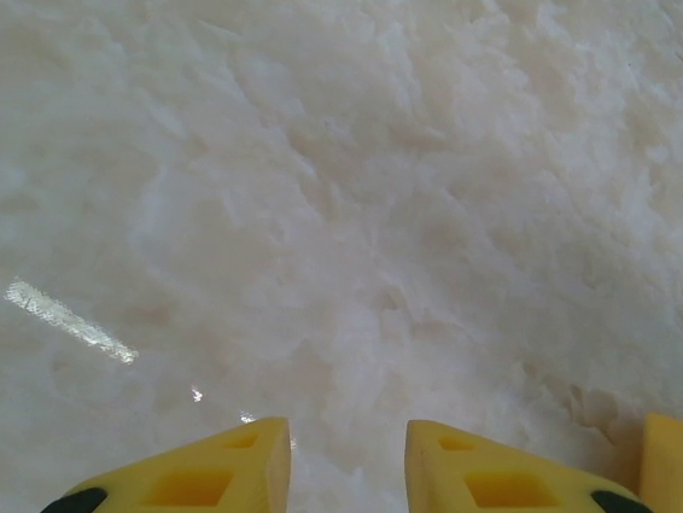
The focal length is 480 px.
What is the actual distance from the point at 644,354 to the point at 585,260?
0.074m

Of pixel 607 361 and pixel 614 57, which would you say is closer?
pixel 607 361

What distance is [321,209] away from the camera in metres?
0.244

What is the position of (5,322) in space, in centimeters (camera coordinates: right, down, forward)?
(-13.2, 2.6, 18.5)

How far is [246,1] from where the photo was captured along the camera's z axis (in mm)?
256

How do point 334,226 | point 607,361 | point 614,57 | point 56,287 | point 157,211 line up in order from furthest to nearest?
point 614,57 > point 607,361 > point 334,226 > point 157,211 > point 56,287

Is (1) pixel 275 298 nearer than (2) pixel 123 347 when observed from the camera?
No

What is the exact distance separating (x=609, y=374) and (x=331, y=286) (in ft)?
0.618

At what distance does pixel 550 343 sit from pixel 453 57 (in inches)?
7.31

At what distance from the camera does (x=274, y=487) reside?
7.7 cm

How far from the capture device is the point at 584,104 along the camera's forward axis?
0.335 m

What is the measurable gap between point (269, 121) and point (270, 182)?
33 millimetres

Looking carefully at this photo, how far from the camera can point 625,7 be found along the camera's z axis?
37.9 cm

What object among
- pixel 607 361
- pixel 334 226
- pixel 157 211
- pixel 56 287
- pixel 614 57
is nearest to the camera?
pixel 56 287

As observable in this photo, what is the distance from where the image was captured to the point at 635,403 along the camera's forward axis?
291mm

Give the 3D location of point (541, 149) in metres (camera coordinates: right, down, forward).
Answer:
(0.131, -0.070, 0.310)

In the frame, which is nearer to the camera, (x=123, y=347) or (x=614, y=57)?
(x=123, y=347)

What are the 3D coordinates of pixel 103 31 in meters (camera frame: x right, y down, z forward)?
(-0.112, -0.106, 0.225)

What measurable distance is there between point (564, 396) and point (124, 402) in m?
0.234

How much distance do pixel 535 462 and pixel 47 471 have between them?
0.186 m

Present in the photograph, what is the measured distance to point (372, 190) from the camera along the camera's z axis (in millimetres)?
257

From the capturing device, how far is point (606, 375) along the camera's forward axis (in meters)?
0.287

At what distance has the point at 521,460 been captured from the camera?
7.2 cm
